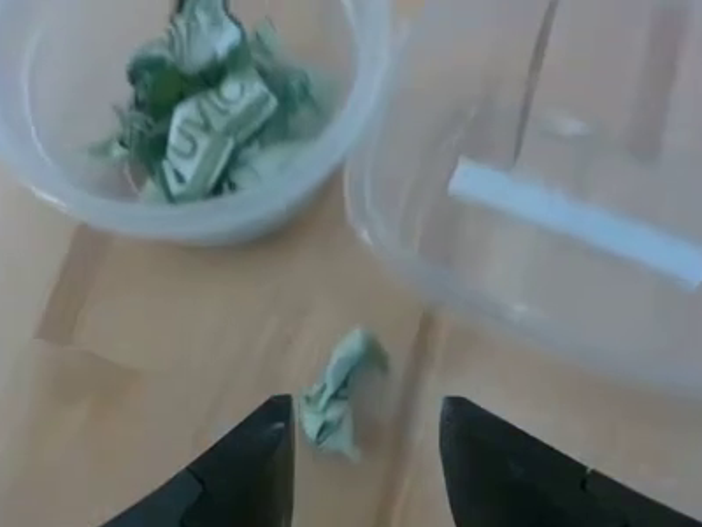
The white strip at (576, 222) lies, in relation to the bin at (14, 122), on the right side of it in the image.
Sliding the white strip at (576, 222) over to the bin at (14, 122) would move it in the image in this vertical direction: up.
